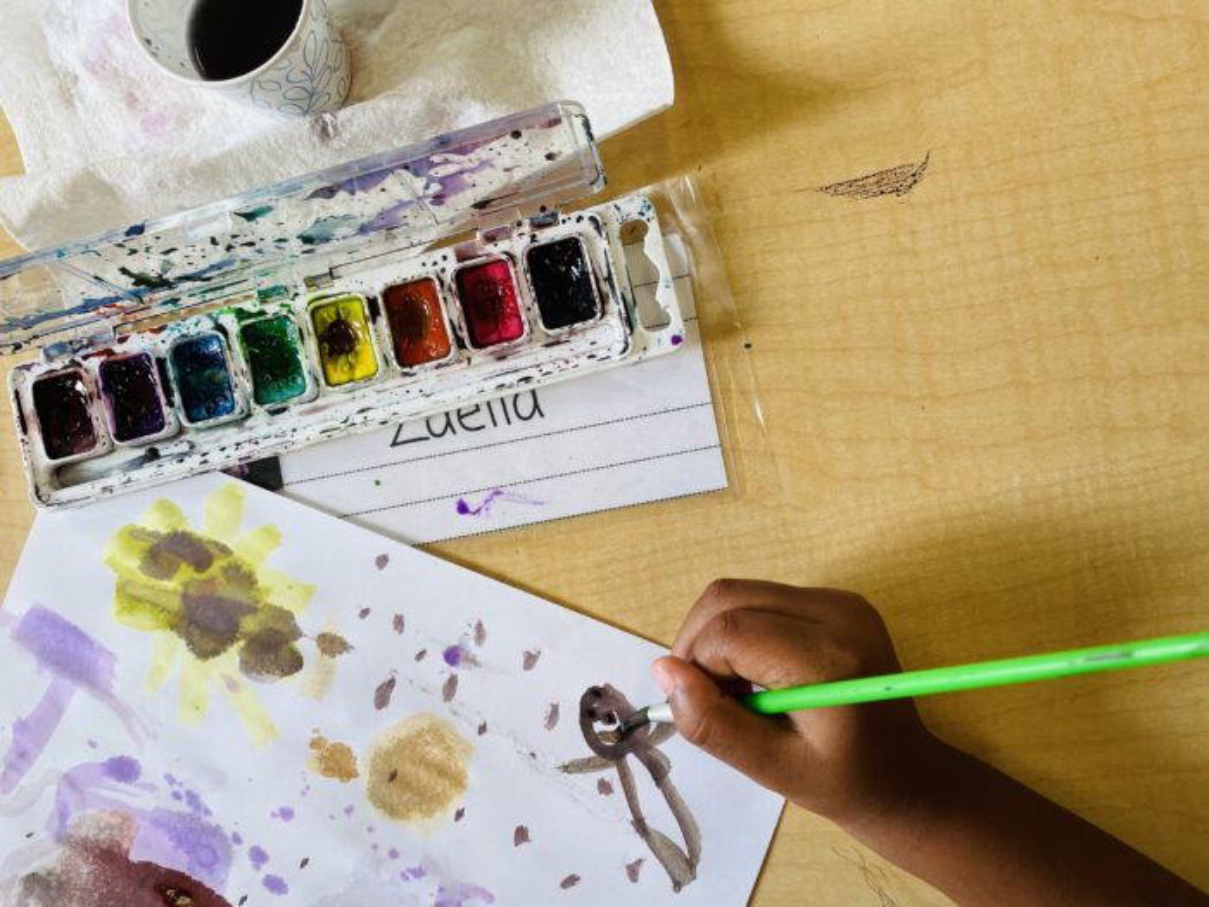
Input: How far back from the lens is the magenta paint pan located at (x=491, y=303)? Answer in a sentence.
Output: The z-distance from the camera to the magenta paint pan located at (x=491, y=303) is 48.0 cm.
Input: is the camera less than 27 cm away from the purple paint pan located at (x=135, y=399)
Return a boolean.
Output: false
Input: Estimate how far the paint pan located at (x=204, y=380) lies from the purple paint pan located at (x=135, y=399) in the physical scene. Answer in a sentence.
Output: Measured in 3D, the distance from the purple paint pan located at (x=135, y=399) to the paint pan located at (x=204, y=380) is 2.1 cm.
Input: The paint pan located at (x=204, y=380) — depth? Answer in a sentence.
Output: Measured from the camera, the paint pan located at (x=204, y=380) is 48.5 cm away.
Input: Tell me the distance from the viewpoint to the spot at (x=669, y=120). Answer in a sentence.
Output: The image puts the spot at (x=669, y=120) at a depth of 48.8 cm.
